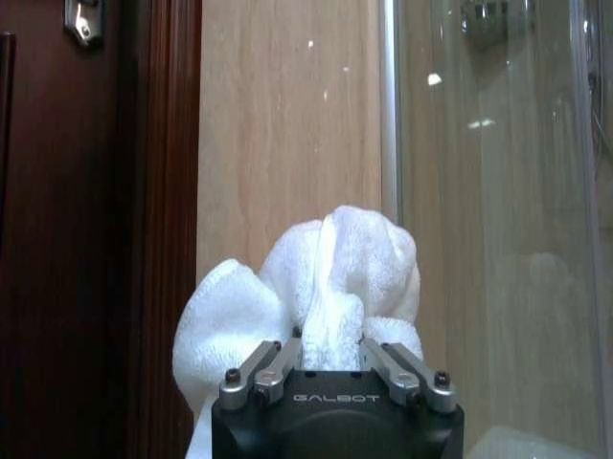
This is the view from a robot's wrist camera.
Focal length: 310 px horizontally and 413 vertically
**Question:** Determine the distance from the towel near (327, 277) to pixel (555, 174). Give it in cm. Round it. Tell me briefly.
**Answer:** approx 60 cm

**Question:** Length of the straight line joining pixel (170, 196) and pixel (589, 168)? Give it in cm. Round it. Tell me briefly.
**Answer:** Close to 69 cm.

**Question:** From the camera, how far is the towel near (327, 277)? Give it in cm. Round it. Answer in a sentence.
**Answer:** That's 20 cm.

**Question:** From where this photo was taken, how far away is pixel (594, 237)? Give it in cm. Round it. Tell me briefly.
**Answer:** 54 cm.

**Question:** What's the camera depth reading for pixel (246, 114)? Give it in cm. Round it. Tell me briefly.
**Answer:** 52 cm.

**Question:** What's the depth to pixel (19, 241)? Give it in cm. Round it. Tell me briefly.
**Answer:** Close to 39 cm.

**Question:** Between pixel (170, 196) and pixel (555, 174), what's closest to the camera? Answer in a sentence.
**Answer:** Pixel (170, 196) is the nearer one.

**Question:** Give the 3D distance separating pixel (19, 241) and pixel (246, 114). Give it in cm. Round it. Answer in a sentence.
**Answer:** It's about 33 cm.

